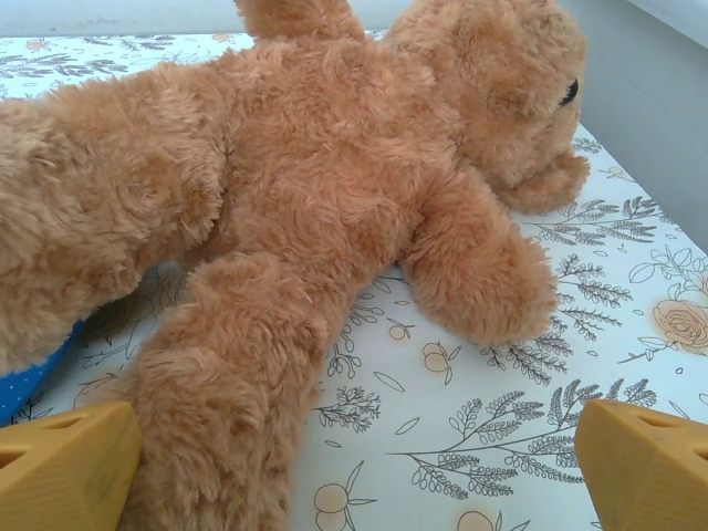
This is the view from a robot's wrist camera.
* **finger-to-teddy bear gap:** 9.5 cm
